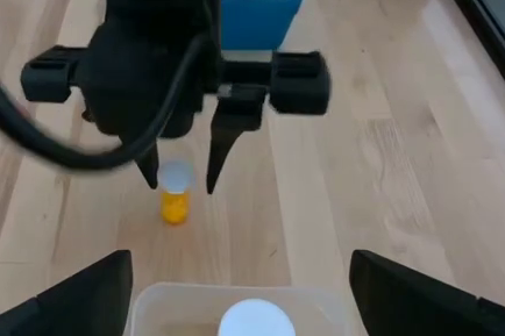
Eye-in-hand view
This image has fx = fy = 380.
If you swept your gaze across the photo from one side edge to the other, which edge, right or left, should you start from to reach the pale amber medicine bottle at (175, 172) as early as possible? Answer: Left
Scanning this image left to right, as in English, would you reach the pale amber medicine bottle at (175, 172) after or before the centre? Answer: Before
